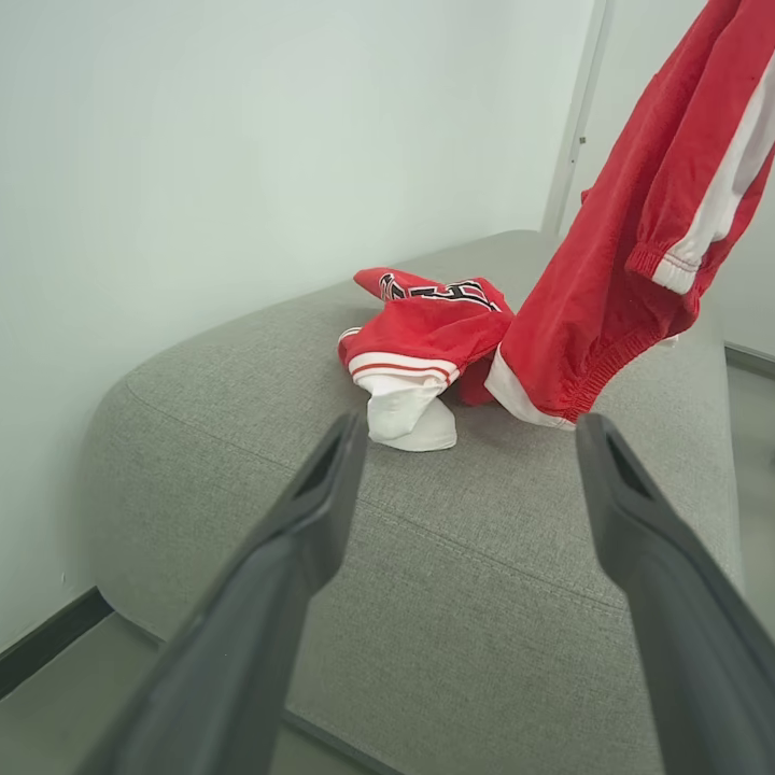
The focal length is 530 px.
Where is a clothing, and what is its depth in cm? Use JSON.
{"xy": [671, 200], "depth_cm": 25.8}
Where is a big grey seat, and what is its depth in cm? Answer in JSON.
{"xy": [470, 668], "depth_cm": 33.7}
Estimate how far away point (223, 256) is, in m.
0.557
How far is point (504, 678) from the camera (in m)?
0.331
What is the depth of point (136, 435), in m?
0.401
